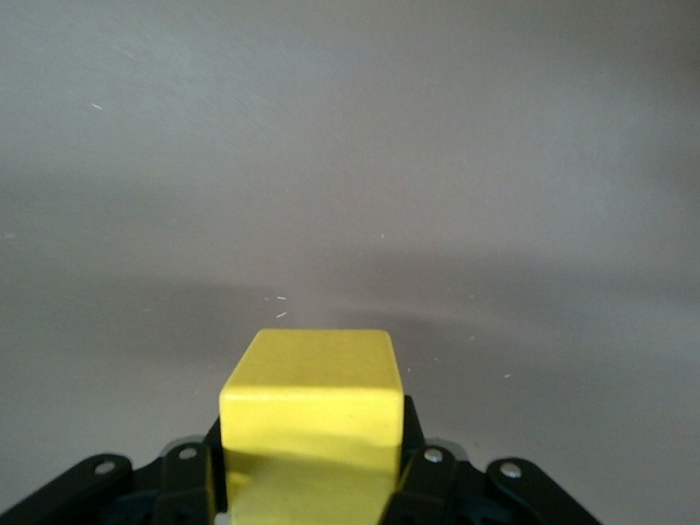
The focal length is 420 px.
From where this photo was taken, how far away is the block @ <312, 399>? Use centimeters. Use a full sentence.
Looking through the camera, the block @ <312, 399> is about 11.7 centimeters away.
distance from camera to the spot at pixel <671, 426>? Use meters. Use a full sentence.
Relative to the camera, the spot at pixel <671, 426> sits at a depth of 0.278 meters.
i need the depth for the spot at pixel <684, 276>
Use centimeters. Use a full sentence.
The estimated depth of the spot at pixel <684, 276> from the camera is 25.7 centimeters.
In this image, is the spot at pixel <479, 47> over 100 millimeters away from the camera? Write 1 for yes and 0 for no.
1
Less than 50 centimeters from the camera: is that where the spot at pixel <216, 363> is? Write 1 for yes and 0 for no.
1
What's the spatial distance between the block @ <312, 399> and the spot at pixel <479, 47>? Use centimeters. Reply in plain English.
Straight-line distance, the block @ <312, 399> to the spot at pixel <479, 47>: 20.9 centimeters.
